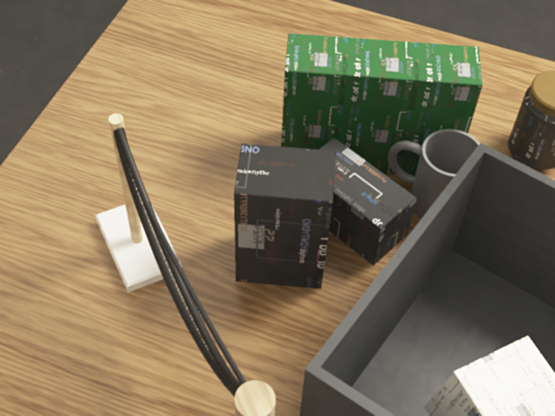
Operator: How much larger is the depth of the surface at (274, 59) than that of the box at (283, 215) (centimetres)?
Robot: Roughly 31.4 centimetres
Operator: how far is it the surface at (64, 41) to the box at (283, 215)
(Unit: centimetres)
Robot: Roughly 141.4 centimetres
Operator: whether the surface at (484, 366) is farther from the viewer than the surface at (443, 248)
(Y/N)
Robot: N
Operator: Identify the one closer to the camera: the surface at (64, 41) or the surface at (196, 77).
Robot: The surface at (196, 77)
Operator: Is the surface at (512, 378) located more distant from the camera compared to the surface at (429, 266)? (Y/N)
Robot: N
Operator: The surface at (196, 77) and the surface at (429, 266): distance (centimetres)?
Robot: Roughly 41.6 centimetres
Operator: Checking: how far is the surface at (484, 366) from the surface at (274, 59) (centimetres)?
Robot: Roughly 55.4 centimetres
